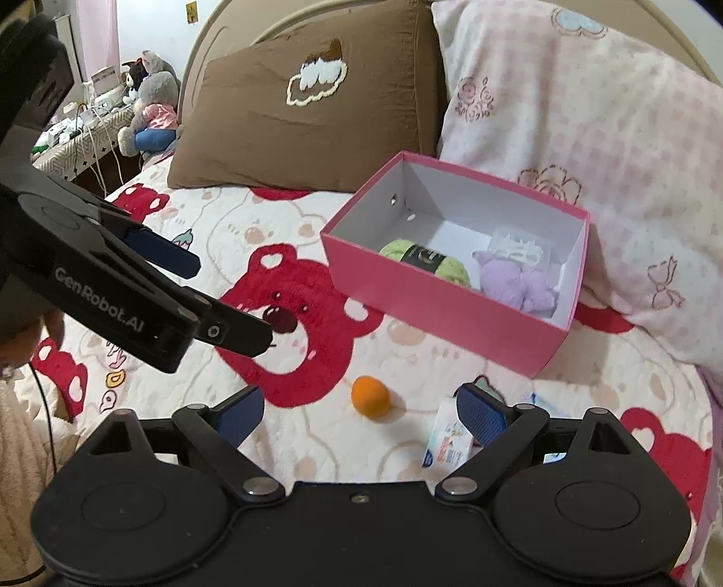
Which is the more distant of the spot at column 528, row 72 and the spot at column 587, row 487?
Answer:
That would be the spot at column 528, row 72.
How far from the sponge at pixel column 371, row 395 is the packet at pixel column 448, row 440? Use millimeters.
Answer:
93 mm or so.
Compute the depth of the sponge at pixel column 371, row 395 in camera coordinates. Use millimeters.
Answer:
I'd say 341 mm.
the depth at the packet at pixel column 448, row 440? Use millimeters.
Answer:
About 321 mm from the camera.
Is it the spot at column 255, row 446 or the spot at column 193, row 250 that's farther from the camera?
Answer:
That's the spot at column 193, row 250.
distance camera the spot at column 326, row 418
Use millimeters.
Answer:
360 mm or so.
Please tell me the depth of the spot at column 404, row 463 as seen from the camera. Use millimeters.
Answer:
Its depth is about 320 mm.
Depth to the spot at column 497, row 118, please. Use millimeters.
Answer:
383 mm, roughly.
